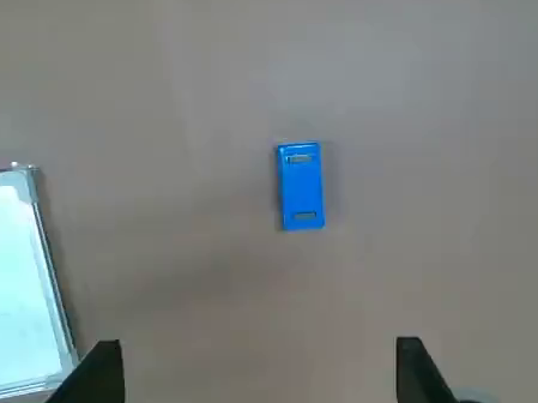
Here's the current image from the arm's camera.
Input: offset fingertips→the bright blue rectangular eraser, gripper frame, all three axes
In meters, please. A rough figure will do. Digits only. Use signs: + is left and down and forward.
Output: -0.02, -0.02, 0.42
